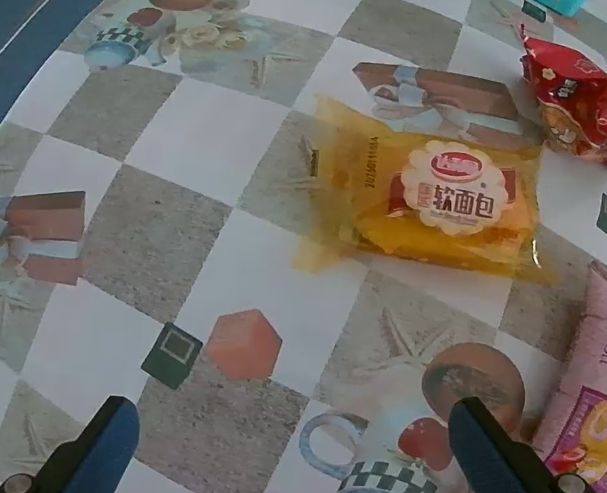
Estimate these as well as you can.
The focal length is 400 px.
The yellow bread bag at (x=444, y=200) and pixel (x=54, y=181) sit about 19.2 centimetres from each other.
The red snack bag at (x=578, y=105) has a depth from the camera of 15.2 centimetres.
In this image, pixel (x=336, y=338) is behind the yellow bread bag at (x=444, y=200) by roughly 2.5 centimetres.
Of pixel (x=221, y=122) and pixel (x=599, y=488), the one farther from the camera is pixel (x=221, y=122).
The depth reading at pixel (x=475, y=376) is 15.7 centimetres.
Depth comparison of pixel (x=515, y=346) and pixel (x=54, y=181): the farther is pixel (x=54, y=181).
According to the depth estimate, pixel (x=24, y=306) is 16.6 centimetres from the camera.
